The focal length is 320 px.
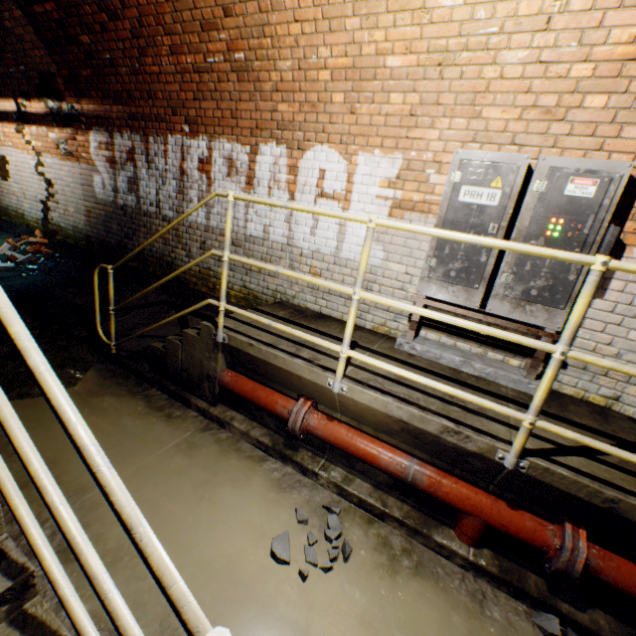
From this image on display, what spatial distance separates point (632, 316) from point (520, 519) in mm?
1942

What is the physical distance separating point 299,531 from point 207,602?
0.71m

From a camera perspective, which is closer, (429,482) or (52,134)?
(429,482)

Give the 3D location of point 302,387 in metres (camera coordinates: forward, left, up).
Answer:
(2.86, 0.14, -0.62)

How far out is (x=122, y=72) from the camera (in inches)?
179

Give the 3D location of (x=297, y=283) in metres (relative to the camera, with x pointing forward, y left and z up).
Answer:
(4.17, 0.27, 0.45)

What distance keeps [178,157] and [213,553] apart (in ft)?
15.9

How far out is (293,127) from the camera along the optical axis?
3.66 meters

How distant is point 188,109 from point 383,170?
2.90m

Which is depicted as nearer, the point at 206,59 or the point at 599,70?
the point at 599,70

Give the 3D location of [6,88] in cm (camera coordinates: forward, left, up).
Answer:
(622, 609, 448)

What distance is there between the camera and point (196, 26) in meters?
3.59

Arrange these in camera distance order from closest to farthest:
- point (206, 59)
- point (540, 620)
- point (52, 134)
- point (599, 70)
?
point (540, 620) < point (599, 70) < point (206, 59) < point (52, 134)

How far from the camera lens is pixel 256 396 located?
3.01 meters

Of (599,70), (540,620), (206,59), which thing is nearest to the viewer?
(540,620)

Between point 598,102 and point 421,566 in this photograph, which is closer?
point 421,566

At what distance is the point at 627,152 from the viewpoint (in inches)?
95.5

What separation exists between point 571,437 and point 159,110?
19.3 feet

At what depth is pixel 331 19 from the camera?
2926 millimetres

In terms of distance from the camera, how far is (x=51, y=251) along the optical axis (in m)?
6.47

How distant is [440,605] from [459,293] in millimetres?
2332

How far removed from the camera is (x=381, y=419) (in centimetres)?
252

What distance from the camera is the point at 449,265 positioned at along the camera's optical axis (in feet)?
9.70
